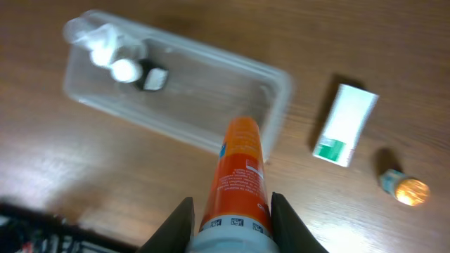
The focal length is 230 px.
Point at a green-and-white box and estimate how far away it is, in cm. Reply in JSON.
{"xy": [355, 101], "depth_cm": 34.8}
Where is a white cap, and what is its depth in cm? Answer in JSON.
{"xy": [125, 67], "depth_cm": 30.7}
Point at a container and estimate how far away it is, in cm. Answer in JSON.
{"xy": [221, 87], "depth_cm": 40.8}
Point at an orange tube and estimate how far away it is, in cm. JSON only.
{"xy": [236, 206], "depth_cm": 7.9}
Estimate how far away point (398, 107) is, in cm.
36.8
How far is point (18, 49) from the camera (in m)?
0.464
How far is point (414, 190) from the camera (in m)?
0.325
